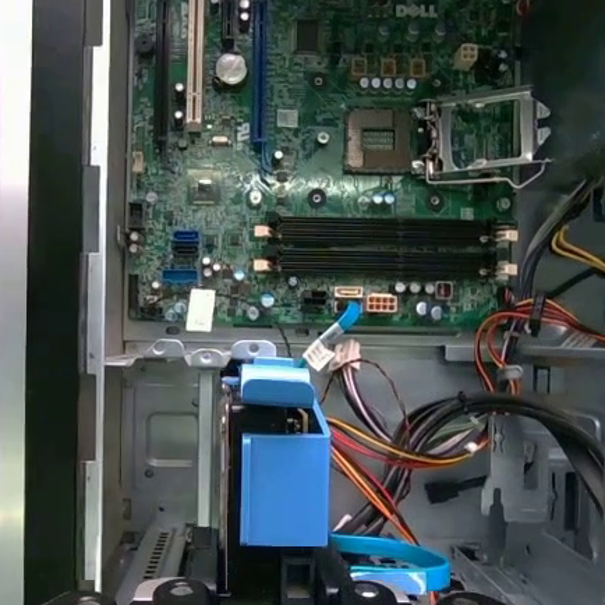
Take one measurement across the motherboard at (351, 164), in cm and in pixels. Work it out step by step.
True span ≈ 23.6 cm
Endpoints: (128, 164), (516, 164)
Span in the image = 516 - 128 = 388 px
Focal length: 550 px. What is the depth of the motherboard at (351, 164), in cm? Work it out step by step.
Depth = focal length * true span / span in the image = 550 * 23.6 / 388 = 33.5 cm
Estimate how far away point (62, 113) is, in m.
0.20
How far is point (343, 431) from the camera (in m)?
0.30
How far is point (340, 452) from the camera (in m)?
0.30
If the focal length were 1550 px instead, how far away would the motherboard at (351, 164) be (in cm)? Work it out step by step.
Depth = focal length * true span / span in the image = 1550 * 23.6 / 388 = 94.3 cm
